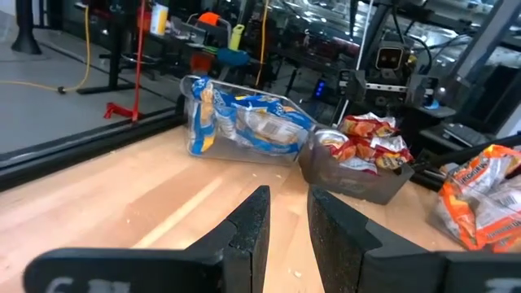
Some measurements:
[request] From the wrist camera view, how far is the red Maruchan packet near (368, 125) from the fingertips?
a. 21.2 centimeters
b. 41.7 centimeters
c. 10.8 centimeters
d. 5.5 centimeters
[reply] b
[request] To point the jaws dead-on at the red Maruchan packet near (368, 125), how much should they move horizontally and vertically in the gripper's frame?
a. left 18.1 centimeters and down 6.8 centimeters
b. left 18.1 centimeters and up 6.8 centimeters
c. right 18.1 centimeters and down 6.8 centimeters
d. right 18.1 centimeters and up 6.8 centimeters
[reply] c
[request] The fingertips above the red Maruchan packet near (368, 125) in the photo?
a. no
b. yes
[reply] a
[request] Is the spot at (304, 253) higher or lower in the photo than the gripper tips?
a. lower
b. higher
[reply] a
